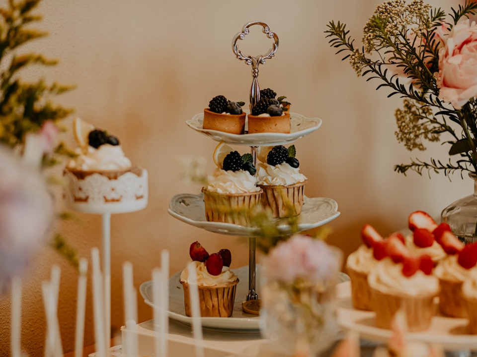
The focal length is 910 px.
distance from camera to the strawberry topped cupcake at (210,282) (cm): 109.5
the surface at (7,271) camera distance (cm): 76.1
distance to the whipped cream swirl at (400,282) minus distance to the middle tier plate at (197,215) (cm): -20.5
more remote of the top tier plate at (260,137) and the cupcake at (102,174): top tier plate
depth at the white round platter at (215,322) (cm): 107.0
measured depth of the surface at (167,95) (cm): 126.4
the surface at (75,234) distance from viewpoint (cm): 119.5
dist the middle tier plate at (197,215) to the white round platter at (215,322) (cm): 13.7
